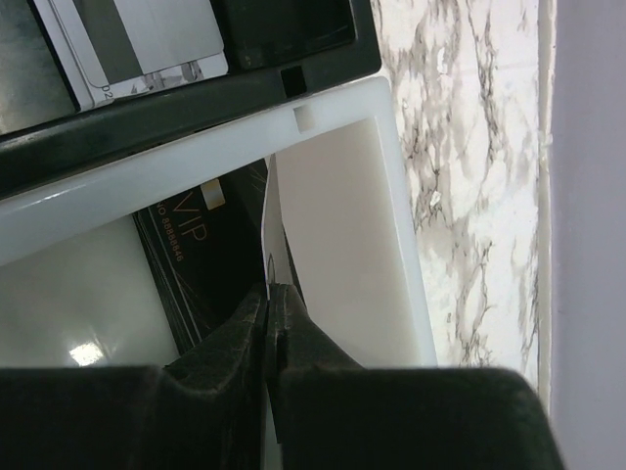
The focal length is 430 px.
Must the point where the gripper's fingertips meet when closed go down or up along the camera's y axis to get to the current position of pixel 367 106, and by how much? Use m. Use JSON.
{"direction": "up", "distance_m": 0.057}

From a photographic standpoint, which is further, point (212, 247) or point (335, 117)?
point (212, 247)

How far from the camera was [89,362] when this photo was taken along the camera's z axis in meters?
0.157

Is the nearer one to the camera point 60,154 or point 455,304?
point 60,154

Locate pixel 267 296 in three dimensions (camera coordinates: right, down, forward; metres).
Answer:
(-0.014, 0.018, 0.126)

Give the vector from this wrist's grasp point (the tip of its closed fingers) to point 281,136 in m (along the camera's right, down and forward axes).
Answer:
(0.006, -0.044, -0.040)

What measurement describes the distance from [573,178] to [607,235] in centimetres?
5.7

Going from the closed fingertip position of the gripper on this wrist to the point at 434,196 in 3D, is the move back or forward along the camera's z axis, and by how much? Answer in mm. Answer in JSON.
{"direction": "forward", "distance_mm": 134}

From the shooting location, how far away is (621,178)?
36.1 centimetres

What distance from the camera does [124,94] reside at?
0.478 ft

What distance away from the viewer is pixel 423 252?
282mm

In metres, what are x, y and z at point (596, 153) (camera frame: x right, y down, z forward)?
(0.241, -0.070, 0.371)

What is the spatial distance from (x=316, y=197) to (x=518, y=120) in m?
0.250

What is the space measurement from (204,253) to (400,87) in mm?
155

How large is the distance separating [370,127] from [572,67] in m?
0.329

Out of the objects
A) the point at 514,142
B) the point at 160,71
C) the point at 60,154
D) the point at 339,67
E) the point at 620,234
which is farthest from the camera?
the point at 620,234

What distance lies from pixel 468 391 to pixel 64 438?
3.0 centimetres

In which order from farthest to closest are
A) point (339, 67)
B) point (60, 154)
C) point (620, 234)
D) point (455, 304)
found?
point (620, 234)
point (455, 304)
point (339, 67)
point (60, 154)

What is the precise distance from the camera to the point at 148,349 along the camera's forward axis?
0.171 meters

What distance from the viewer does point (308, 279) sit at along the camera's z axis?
0.189 metres

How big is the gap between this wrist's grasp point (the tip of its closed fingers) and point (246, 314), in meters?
0.040

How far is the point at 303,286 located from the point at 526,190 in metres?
0.256

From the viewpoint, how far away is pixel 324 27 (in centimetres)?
12.8

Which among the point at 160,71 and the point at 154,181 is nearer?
the point at 154,181

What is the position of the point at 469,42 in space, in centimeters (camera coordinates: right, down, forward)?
(10.3, -12.7, 28.4)

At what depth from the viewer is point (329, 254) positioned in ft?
0.559

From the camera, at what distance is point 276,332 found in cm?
9.6
